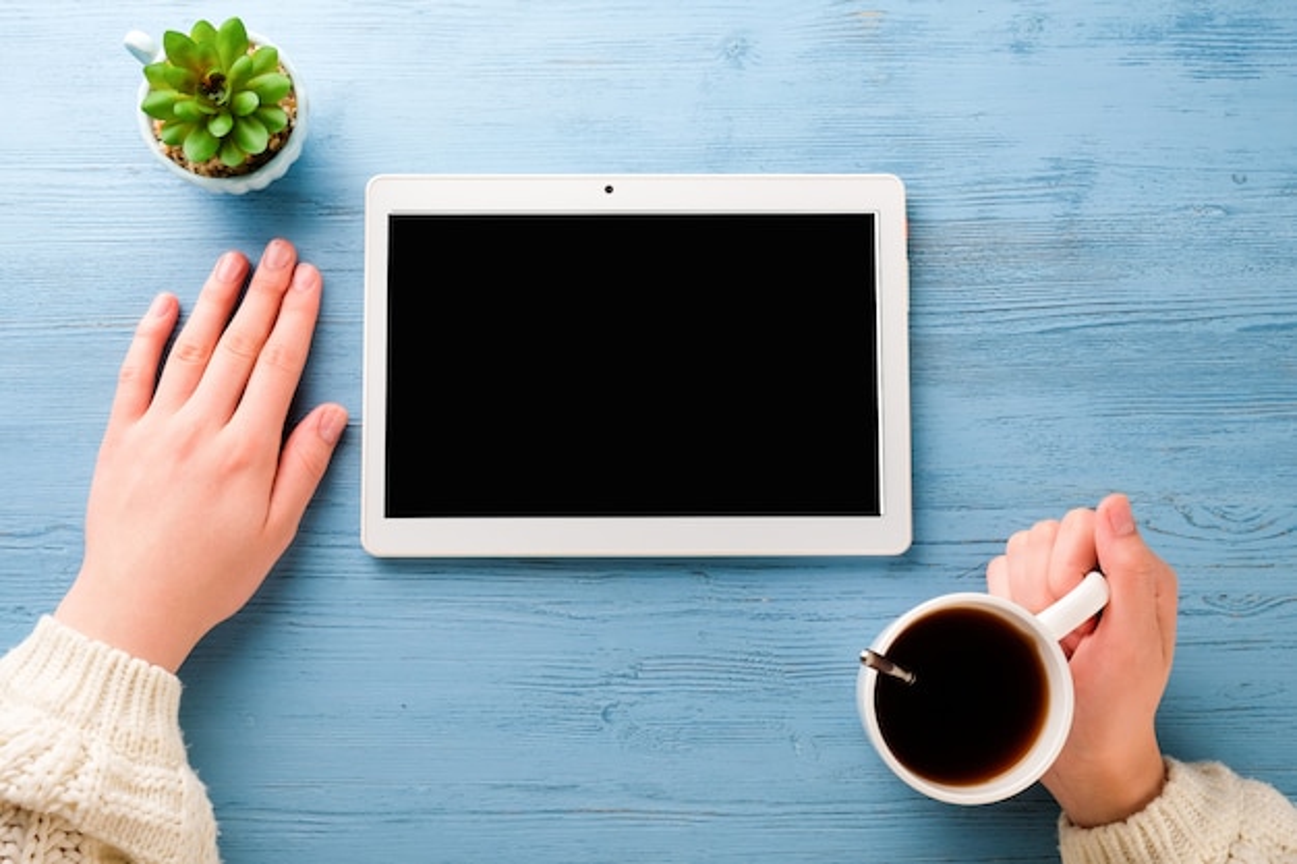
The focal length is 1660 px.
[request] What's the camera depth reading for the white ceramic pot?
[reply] Its depth is about 0.72 meters.
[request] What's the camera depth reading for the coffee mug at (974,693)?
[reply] Its depth is about 0.68 meters.
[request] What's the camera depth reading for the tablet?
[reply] Its depth is about 0.72 meters.
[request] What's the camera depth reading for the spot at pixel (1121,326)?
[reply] Its depth is about 0.75 meters.
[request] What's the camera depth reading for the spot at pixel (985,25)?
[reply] Its depth is about 0.76 meters.
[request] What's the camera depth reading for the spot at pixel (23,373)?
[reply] Its depth is about 0.74 meters.
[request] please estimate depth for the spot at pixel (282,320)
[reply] Looks like 0.74 meters.
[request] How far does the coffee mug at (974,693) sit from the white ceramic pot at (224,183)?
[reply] Close to 0.38 meters.
